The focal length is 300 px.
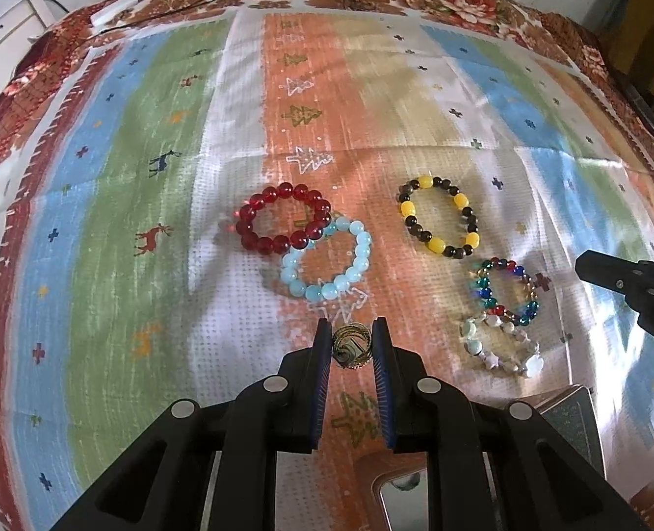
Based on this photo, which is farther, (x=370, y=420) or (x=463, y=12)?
(x=463, y=12)

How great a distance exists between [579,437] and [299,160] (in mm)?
314

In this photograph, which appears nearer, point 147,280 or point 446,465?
point 446,465

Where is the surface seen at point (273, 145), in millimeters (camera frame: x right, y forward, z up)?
(-53, 271, 114)

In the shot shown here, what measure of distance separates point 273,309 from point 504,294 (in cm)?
18.6

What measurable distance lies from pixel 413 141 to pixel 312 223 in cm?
15.5

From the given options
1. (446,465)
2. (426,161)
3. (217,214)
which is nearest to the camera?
(446,465)

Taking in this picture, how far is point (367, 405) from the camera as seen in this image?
0.595 feet

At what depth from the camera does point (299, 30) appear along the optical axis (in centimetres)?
38.9

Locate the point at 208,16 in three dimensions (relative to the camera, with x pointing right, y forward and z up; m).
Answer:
(-0.253, 0.416, 0.492)

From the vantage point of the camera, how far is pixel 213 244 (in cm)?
21.9

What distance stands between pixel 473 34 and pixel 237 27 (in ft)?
1.753

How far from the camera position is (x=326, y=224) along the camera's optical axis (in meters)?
0.226

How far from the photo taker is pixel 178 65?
331 millimetres

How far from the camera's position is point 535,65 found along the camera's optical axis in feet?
1.590

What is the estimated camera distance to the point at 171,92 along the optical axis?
0.303m

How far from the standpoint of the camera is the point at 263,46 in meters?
0.357

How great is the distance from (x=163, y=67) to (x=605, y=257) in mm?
549

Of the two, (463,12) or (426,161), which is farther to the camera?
(463,12)

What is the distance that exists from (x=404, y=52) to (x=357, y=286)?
406 mm

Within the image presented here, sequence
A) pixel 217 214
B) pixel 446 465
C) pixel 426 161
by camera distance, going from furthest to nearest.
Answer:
pixel 426 161
pixel 217 214
pixel 446 465

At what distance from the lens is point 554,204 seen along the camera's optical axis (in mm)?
271

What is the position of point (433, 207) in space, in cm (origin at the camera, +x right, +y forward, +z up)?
(9.5, 25.5, 5.2)
